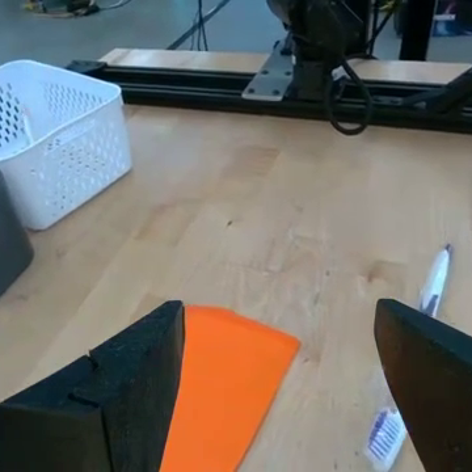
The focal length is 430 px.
What lateral offset separates the orange sheet located at [239, 353] from the gripper's fingertips? Answer in inches. Digits only. Use signs: + is left.
=> 0.4
does the toothbrush located at [387, 434] fall within 4 inches of gripper tips
=> nope
how far ahead along the gripper direction is the orange sheet located at [239, 353]
Answer in inches. Digits only.
=> 5.7
Tell me whether the hand should shift up or down, as the wrist camera sees it, to point at the orange sheet located at [239, 353].
=> down
